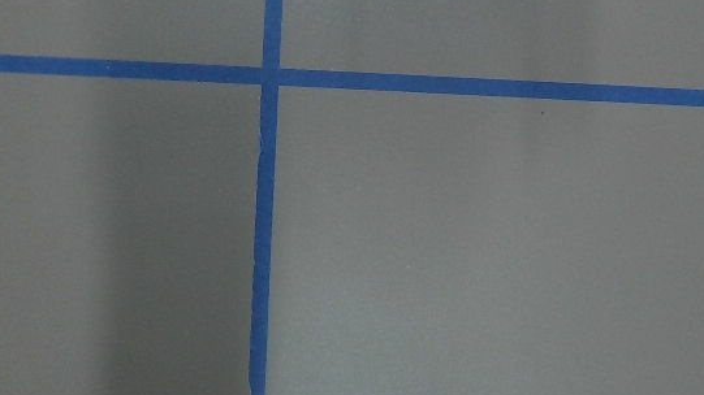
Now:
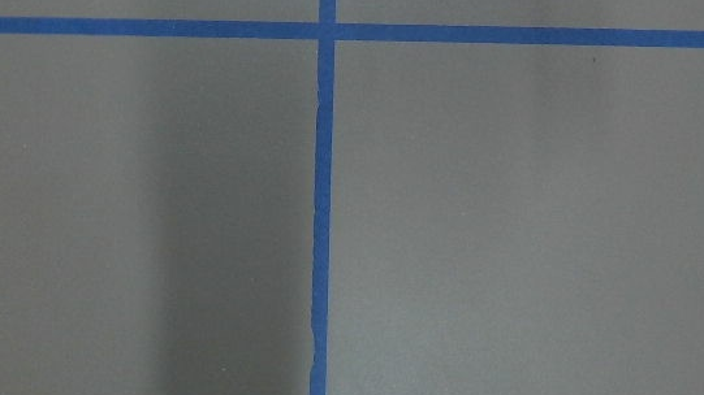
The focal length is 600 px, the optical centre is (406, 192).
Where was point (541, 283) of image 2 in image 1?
[486, 337]
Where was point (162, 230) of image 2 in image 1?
[93, 279]
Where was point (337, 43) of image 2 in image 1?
[281, 88]
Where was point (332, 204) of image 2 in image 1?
[273, 254]
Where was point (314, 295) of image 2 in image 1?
[253, 348]
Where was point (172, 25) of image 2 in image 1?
[108, 65]
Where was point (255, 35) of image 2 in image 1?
[196, 78]
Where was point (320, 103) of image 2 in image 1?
[263, 150]
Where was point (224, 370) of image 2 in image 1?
out of view
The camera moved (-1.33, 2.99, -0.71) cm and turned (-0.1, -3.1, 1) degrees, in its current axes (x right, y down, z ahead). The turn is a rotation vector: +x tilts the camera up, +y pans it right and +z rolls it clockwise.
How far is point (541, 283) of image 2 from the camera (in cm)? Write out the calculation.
Match in image 1: (486, 337)
Lens distortion: small
Corrected for the turn = (486, 337) rotated by (0.1, 3.1, -1) degrees = (522, 335)
Parallax in y = 335 - 283 = 52 px
Pixels from centre = 335 - 192 = 143 px
Depth = (focal length * move down - pixels from centre * move ahead) / parallax = (600 * 2.99 - 143 * (-0.71)) / 52 = (1794 - (-101.53)) / 52 = 1895.53 / 52 = 36.5 cm
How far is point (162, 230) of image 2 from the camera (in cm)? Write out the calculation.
Match in image 1: (93, 279)
Lens distortion: small
Corrected for the turn = (93, 279) rotated by (0.1, 3.1, -1) degrees = (135, 281)
Parallax in y = 281 - 230 = 51 px
Pixels from centre = 281 - 192 = 89 px
Depth = (focal length * move down - pixels from centre * move ahead) / parallax = (600 * 2.99 - 89 * (-0.71)) / 51 = (1794 - (-63.19)) / 51 = 1857.19 / 51 = 36.4 cm
